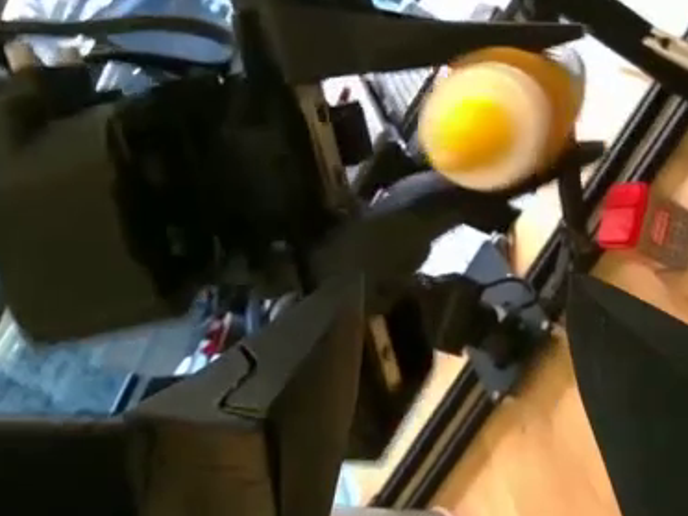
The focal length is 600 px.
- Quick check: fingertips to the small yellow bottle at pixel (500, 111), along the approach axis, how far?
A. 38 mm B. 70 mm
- A
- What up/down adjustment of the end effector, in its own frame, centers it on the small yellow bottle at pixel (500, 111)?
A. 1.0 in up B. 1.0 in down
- A
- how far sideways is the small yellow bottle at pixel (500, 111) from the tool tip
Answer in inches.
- 0.4 in to the right
